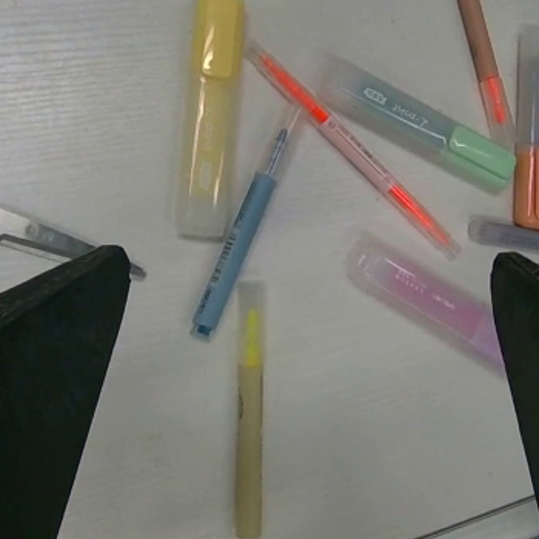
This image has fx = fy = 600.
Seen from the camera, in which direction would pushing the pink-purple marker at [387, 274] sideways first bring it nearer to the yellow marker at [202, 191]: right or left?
left
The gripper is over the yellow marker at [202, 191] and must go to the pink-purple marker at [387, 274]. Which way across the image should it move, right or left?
right
